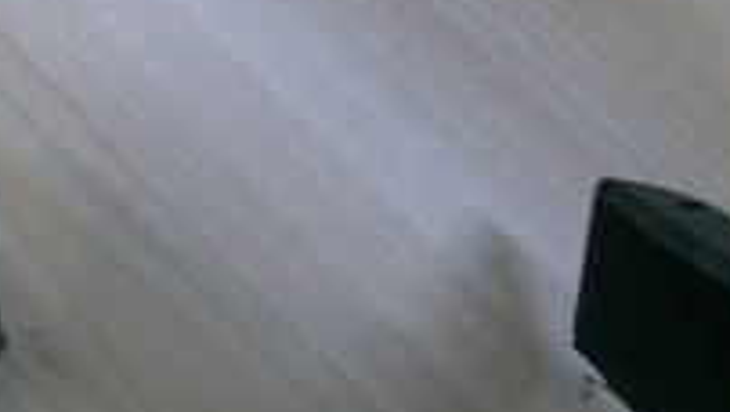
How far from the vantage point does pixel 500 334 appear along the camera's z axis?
119 mm

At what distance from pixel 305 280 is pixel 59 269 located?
36mm

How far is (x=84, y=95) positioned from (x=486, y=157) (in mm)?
61

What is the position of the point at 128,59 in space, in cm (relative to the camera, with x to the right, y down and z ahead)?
(-3.6, -2.2, 11.5)

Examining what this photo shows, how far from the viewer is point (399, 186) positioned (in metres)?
0.120

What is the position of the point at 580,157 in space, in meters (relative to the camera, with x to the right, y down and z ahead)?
(0.031, -0.007, 0.125)

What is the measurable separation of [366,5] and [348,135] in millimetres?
21

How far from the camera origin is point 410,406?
115 mm

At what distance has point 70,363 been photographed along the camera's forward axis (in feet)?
0.351

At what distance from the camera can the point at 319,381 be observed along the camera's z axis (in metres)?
0.113

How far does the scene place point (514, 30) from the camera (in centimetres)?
12.7

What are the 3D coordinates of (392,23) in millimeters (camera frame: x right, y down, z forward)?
(4, -28, 124)

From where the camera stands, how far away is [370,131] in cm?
12.0

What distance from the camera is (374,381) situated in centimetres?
11.4

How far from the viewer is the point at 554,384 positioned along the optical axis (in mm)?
119

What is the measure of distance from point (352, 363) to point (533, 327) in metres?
0.027

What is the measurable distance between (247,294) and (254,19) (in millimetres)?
42
